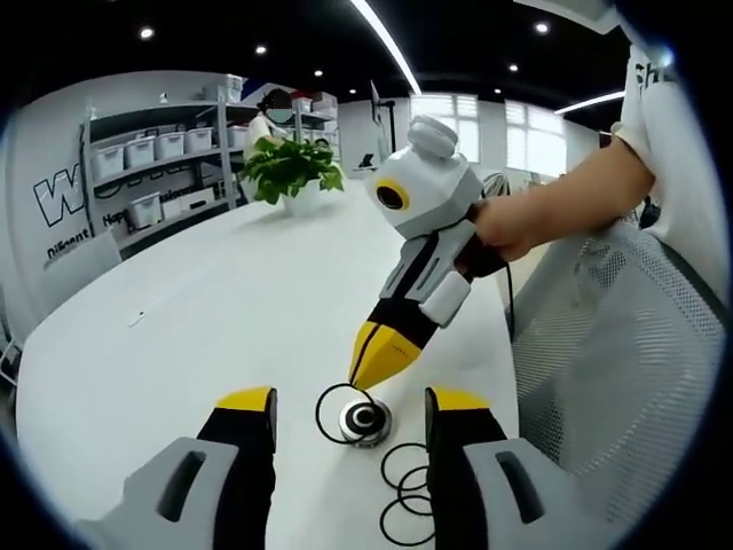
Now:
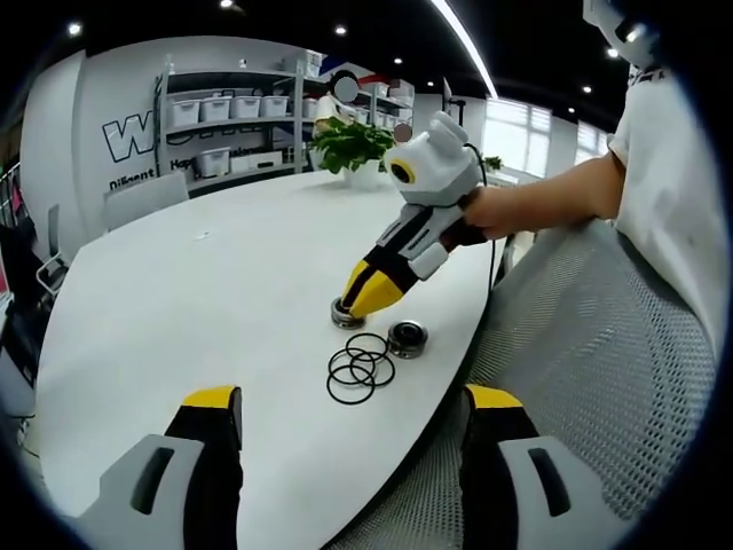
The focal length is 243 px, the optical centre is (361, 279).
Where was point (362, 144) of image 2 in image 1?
[300, 165]
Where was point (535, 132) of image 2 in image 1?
[463, 120]
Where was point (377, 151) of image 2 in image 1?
[317, 169]
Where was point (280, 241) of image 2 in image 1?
[228, 311]
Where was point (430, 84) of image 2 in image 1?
[352, 91]
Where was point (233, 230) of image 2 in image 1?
[169, 303]
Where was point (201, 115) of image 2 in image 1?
[126, 161]
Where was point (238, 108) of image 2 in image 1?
[163, 147]
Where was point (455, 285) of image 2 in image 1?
[469, 327]
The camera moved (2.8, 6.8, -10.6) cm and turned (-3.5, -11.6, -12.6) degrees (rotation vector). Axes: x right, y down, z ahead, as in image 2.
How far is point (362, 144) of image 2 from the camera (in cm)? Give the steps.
Match in image 1: (300, 165)
Lens distortion: too large to triangulate
Depth ≈ 81.7 cm
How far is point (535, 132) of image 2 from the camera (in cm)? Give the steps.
Match in image 1: (463, 120)
Lens distortion: too large to triangulate
Depth ≈ 361.2 cm
